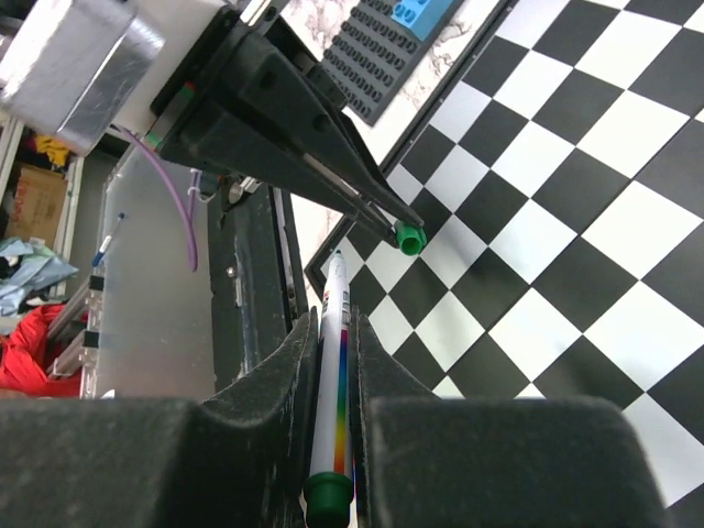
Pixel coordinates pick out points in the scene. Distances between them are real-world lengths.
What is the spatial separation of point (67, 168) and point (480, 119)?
2860 mm

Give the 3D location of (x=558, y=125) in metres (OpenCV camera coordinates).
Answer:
(0.116, -0.080, 0.244)

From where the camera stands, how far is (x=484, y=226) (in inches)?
10.32

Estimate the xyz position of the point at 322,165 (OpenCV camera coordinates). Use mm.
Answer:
(-16, -49, 209)

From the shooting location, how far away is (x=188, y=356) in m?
0.53

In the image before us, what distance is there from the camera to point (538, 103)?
0.26 m

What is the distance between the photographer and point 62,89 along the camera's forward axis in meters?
0.11

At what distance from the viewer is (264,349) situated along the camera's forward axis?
0.43 m

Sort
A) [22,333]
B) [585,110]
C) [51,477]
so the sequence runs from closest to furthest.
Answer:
1. [51,477]
2. [585,110]
3. [22,333]

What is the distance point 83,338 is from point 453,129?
2.494ft

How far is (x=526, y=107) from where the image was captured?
26.1 cm

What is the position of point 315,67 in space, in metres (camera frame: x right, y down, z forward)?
(-0.019, -0.094, 0.202)

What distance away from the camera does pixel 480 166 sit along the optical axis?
0.900 feet

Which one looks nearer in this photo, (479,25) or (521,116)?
(521,116)

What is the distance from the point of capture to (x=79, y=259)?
2190 millimetres

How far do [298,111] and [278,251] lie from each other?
0.29 metres

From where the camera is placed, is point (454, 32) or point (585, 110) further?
point (454, 32)

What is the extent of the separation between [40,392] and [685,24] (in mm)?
1107

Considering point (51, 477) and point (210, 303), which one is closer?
point (51, 477)

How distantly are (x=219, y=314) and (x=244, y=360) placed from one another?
0.270ft

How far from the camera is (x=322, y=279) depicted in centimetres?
35.6

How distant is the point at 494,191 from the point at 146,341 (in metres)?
0.56

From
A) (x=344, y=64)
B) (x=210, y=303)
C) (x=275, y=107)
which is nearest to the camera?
(x=275, y=107)
